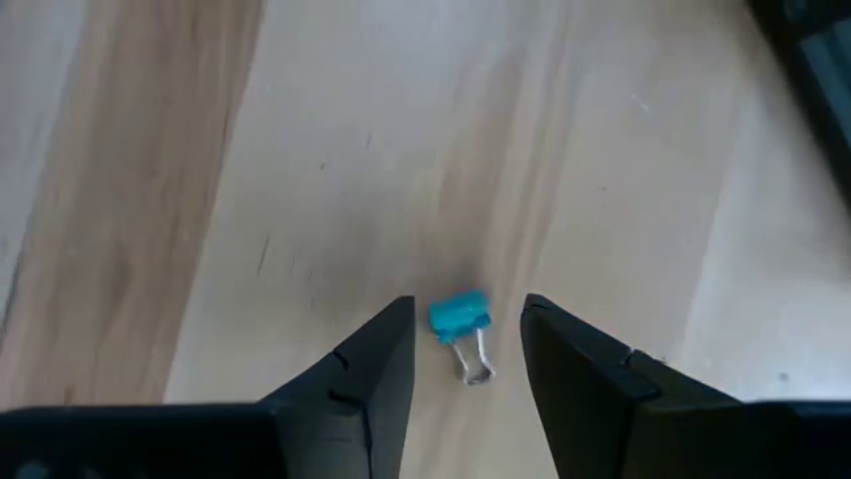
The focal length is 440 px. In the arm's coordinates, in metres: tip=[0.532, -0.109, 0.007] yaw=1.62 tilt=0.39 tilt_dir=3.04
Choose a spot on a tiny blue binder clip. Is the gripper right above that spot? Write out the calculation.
Tiny blue binder clip: pixel (460, 317)
Spot straight below the gripper: (475, 313)
Offset right in the image ≈ -0.004 m
Offset up in the image ≈ -0.001 m
Image right, in the arm's axes = (cos(yaw), sin(yaw)) = (cos(1.62), sin(1.62)) = (-0.049, 0.999)
Image up, in the arm's axes = (-sin(yaw), cos(yaw)) = (-0.999, -0.049)
Move = offset right * image right + offset up * image up = -0.004 * (-0.049, 0.999) + (-0.001) * (-0.999, -0.049) = (0.001, -0.004) m
Goal = tip + move = (0.532, -0.109) + (0.001, -0.004) = (0.533, -0.113) m
Length of the move = sqrt(0.001^2 + (-0.004)^2) = 0.004 m
Lined up (within 0.02 m)? 0.004 < 0.02, so yes
